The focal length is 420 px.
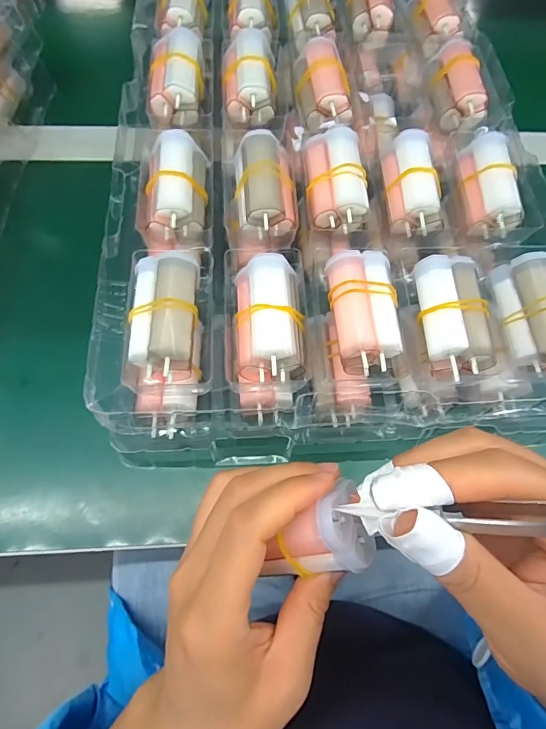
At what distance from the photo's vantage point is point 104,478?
251 millimetres

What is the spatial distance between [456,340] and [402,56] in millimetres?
289

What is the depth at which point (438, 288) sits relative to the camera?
0.23 metres

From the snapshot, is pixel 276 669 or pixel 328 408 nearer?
pixel 276 669

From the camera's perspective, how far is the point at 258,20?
1.070 feet

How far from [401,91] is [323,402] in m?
0.30

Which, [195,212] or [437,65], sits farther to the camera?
[437,65]

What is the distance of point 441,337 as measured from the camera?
0.738ft

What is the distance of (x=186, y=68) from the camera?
285 mm

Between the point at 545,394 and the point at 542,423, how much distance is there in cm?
1.9

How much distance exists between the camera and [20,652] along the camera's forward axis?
72.8 cm

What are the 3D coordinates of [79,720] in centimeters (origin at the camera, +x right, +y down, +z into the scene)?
(-10.9, 20.1, 23.5)

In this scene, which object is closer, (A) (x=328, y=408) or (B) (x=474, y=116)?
(A) (x=328, y=408)

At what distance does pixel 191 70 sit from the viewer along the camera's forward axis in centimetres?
28.7

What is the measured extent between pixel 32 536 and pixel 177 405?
0.11 meters

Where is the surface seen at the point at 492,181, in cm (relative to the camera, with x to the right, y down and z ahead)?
(14.0, -11.6, 26.4)

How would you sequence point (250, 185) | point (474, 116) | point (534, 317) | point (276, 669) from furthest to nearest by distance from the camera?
point (474, 116) > point (250, 185) > point (534, 317) > point (276, 669)

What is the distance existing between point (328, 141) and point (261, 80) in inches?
2.68

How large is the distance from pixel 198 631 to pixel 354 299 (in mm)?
166

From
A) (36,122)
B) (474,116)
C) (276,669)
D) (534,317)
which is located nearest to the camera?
(276,669)

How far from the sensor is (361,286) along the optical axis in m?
0.23

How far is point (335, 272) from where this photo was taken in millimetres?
236

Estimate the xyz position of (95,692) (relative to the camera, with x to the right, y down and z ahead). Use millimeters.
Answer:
(-107, 198, 251)
